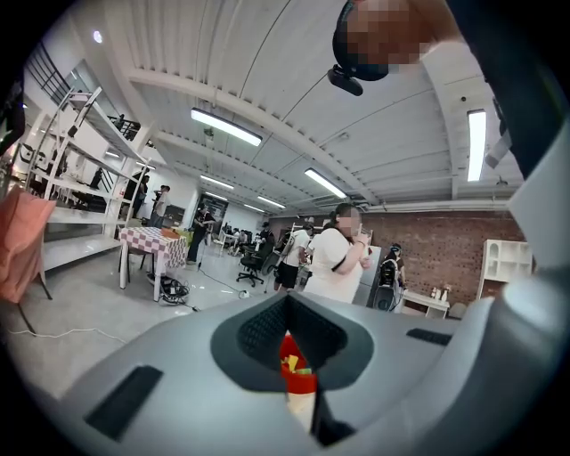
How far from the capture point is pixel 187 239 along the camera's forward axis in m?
2.690

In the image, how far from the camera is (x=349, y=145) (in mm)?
1859

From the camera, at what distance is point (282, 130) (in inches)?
69.45

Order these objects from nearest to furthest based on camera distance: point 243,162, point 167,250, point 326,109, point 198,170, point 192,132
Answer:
point 167,250 < point 326,109 < point 192,132 < point 243,162 < point 198,170

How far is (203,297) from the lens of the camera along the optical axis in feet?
5.333

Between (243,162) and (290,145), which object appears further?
(243,162)

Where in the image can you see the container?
(298, 382)

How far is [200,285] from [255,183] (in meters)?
3.571

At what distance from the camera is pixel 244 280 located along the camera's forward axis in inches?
112.63

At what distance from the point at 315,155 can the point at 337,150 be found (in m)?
0.411

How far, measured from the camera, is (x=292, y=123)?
173.6 centimetres

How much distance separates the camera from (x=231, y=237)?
4.723 m

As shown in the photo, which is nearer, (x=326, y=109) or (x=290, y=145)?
(x=326, y=109)

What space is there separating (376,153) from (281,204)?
143.77 inches

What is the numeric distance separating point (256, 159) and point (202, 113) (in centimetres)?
174.2

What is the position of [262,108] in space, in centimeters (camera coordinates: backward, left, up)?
(-154.4, 33.9, 173.0)

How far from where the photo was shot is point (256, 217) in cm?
561.6

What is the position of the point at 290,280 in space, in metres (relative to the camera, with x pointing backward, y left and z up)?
(-2.103, -0.082, -0.875)
